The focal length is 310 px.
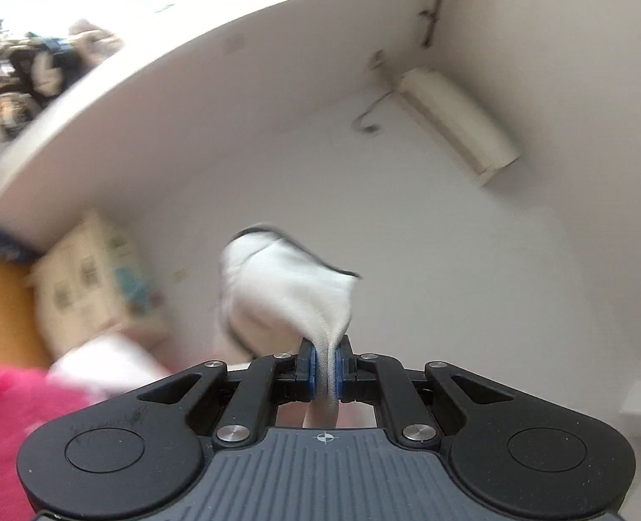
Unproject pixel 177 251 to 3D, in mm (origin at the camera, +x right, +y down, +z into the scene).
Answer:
(-695, -45, 1418)

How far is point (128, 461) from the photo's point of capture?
4.7cm

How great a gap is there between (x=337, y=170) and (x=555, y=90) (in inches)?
45.45

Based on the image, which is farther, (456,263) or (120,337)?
(456,263)

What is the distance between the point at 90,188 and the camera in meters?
1.087

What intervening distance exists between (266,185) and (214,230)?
1.095 feet

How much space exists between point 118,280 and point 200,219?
1.811 ft

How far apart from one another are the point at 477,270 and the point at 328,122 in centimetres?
107.3

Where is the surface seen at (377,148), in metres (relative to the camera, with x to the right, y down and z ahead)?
(0.291, -0.574, 1.526)

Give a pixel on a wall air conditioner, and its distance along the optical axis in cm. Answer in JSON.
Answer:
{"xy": [456, 118], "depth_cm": 138.8}

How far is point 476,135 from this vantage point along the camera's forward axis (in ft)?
4.439

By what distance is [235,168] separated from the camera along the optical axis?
59.88 inches

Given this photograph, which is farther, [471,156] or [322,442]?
[471,156]

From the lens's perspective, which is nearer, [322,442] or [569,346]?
[322,442]

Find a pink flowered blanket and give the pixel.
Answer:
(15, 408)

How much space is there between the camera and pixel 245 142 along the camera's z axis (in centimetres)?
152.4

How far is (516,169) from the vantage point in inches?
56.73

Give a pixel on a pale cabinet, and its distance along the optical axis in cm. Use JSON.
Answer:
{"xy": [86, 282], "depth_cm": 95.5}

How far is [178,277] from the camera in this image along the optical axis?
4.543 ft

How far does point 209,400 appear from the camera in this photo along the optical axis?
0.075m
